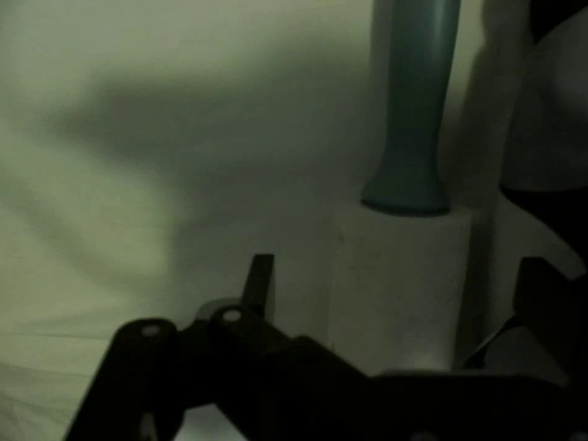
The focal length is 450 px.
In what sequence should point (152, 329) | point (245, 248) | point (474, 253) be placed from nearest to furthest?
1. point (152, 329)
2. point (474, 253)
3. point (245, 248)

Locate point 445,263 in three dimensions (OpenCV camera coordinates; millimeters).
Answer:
(64, 18, 187)

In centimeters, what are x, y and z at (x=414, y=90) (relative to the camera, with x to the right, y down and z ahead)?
(4.9, -5.3, 18.3)

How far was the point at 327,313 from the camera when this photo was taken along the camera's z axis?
0.242 meters

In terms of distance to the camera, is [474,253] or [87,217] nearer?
[474,253]

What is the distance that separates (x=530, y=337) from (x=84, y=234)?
0.219 m

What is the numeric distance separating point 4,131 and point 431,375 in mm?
241

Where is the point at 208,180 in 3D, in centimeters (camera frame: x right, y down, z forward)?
(-4.3, -2.0, 22.7)

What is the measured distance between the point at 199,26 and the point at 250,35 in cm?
2.5

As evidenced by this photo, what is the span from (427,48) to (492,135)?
0.057 metres

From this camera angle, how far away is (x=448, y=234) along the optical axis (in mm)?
185

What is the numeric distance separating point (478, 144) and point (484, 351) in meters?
0.094

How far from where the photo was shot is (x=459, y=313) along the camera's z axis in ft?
0.662

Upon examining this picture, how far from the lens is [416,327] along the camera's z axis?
0.191 metres

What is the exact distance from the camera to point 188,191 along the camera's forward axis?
0.753 feet

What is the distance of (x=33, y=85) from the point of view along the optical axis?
0.754 feet

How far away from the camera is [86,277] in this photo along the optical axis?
0.814 feet

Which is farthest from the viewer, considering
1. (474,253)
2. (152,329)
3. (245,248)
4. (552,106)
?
(245,248)

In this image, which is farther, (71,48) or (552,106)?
(71,48)

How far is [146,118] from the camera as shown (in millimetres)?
223

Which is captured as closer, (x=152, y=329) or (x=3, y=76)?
(x=152, y=329)

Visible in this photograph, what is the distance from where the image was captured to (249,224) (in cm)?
23.1
